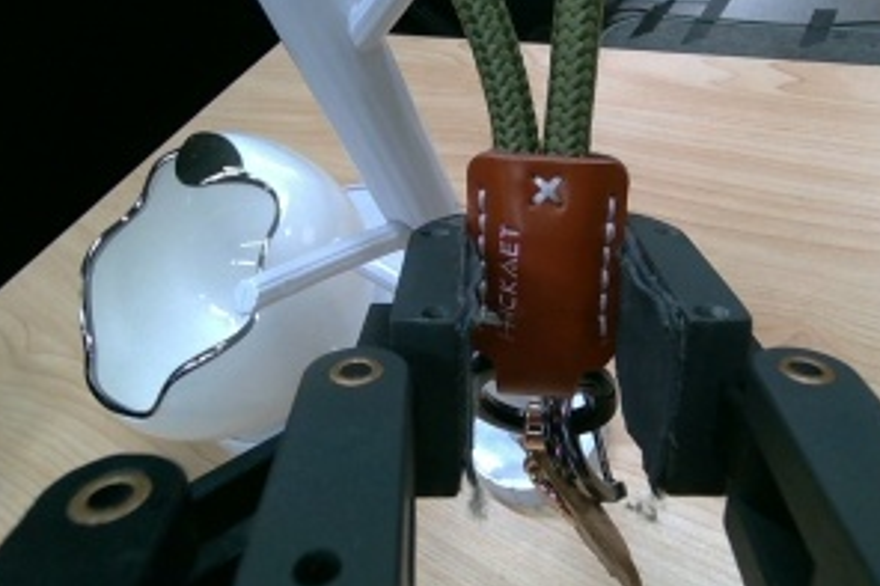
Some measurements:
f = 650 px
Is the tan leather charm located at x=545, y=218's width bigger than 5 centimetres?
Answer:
Nope.
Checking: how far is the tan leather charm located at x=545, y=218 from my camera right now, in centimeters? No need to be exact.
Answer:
9 centimetres.
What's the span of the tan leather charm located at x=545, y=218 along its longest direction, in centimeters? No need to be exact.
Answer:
3 centimetres.
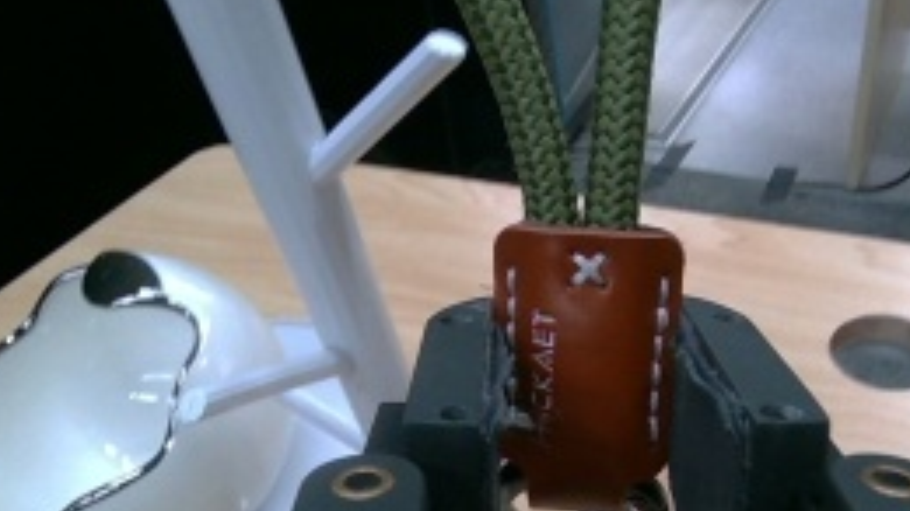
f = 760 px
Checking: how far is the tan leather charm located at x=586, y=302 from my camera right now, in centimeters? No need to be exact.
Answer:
9 centimetres.
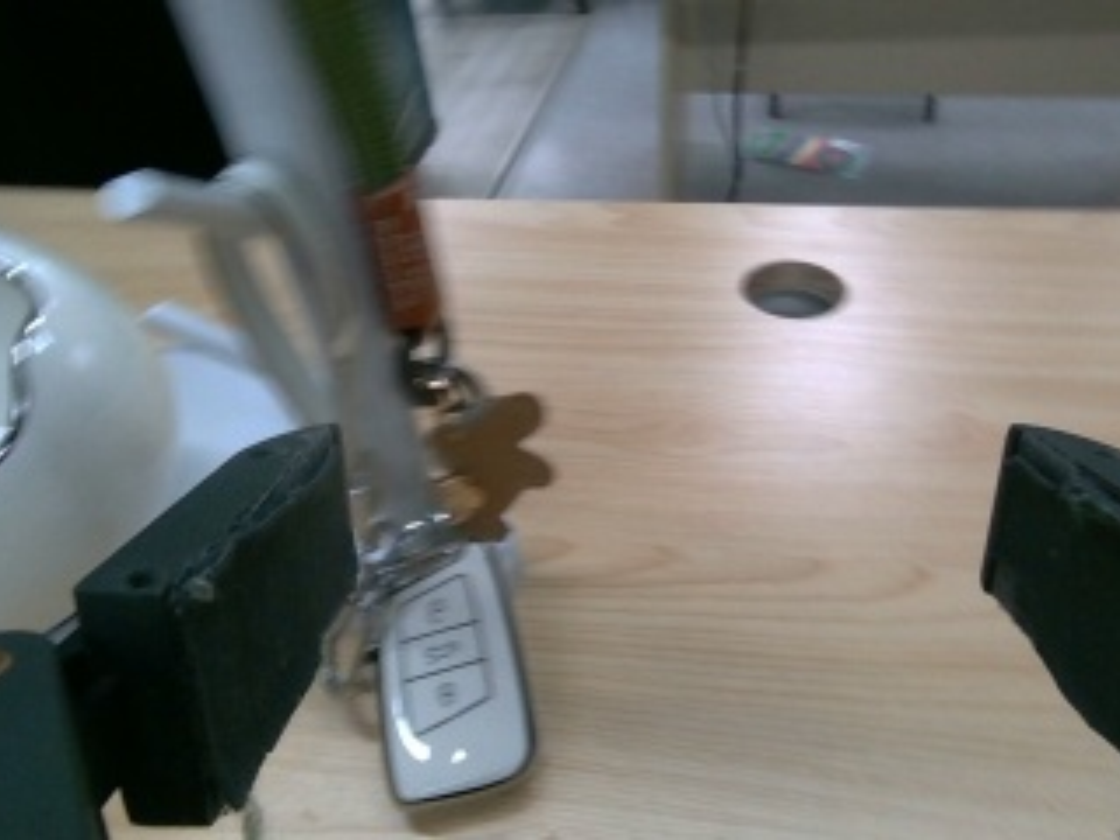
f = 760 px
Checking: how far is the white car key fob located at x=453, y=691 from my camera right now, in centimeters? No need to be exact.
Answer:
20 centimetres.
